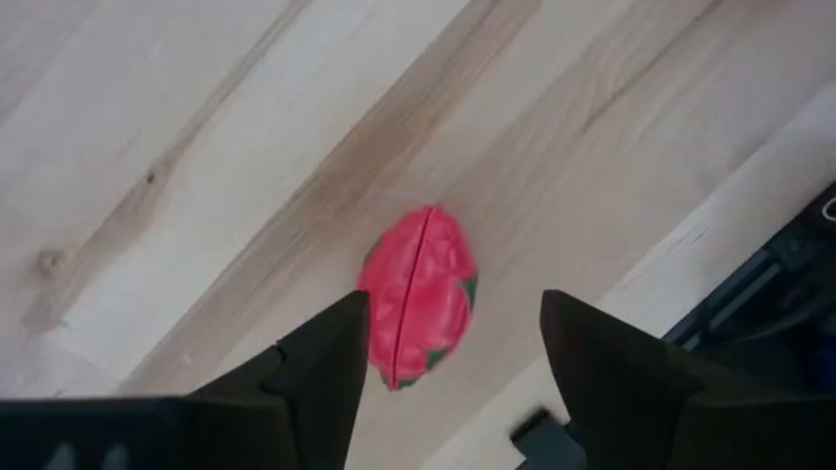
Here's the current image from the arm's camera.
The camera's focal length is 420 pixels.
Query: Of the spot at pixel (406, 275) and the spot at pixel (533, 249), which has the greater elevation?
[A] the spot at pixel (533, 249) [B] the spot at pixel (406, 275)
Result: [B] the spot at pixel (406, 275)
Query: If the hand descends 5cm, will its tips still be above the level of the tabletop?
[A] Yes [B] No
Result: [A] Yes
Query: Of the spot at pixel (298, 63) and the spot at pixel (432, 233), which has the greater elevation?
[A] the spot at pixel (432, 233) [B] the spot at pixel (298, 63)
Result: [A] the spot at pixel (432, 233)
